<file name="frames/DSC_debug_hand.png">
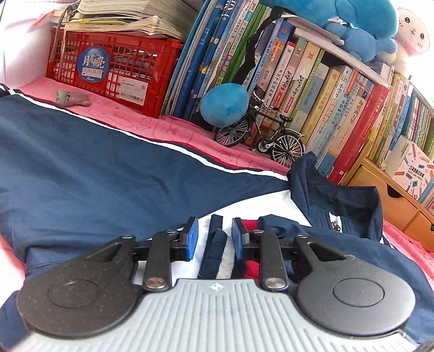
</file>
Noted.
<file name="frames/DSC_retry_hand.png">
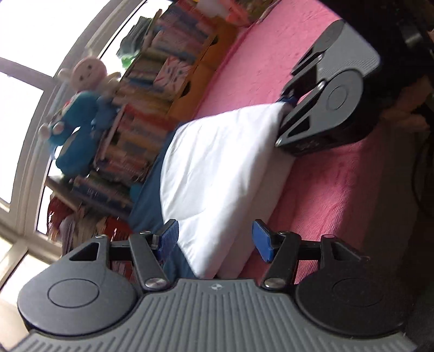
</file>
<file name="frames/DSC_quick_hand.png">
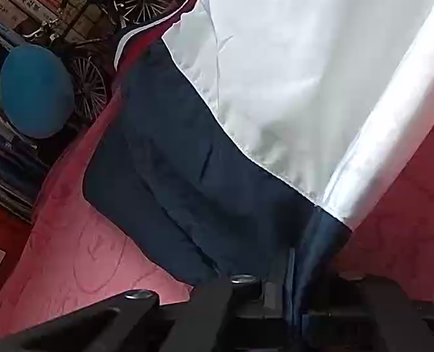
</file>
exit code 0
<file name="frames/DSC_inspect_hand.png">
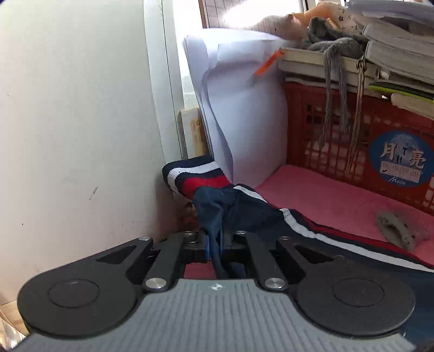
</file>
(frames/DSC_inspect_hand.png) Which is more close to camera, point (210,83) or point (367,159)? point (210,83)
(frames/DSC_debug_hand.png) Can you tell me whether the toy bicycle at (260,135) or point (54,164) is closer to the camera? point (54,164)
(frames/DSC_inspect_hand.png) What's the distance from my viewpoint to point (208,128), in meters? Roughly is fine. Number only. 0.20
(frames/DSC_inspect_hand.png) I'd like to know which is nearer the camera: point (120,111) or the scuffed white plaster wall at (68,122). scuffed white plaster wall at (68,122)
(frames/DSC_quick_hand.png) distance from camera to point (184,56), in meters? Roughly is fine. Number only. 0.22
